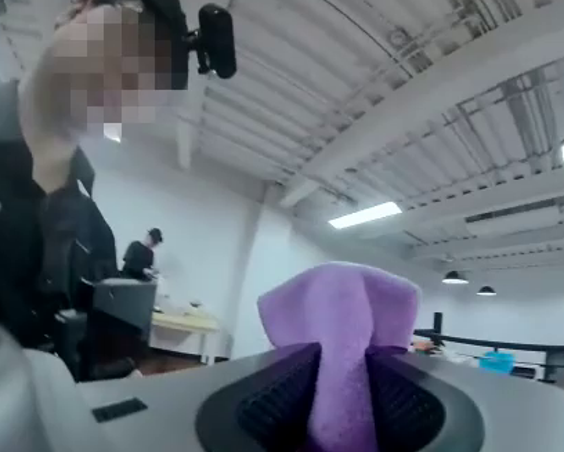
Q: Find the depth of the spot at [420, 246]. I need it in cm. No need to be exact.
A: 428 cm
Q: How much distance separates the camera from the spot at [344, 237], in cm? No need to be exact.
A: 410 cm
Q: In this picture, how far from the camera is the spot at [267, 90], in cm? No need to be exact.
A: 189 cm
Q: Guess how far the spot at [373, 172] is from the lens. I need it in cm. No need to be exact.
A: 254 cm
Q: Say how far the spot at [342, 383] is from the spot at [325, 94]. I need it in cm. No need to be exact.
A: 213 cm
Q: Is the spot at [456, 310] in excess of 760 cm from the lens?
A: no
